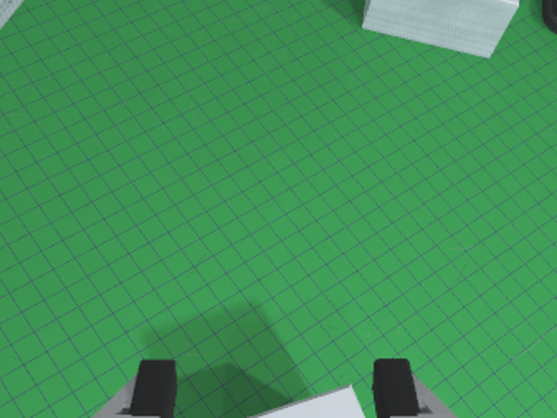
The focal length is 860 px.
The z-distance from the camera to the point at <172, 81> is 0.367 m.
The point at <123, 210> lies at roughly 0.331 m from the camera.
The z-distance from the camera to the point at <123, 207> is 0.332 m.
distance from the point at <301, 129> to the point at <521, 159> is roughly 0.098 m
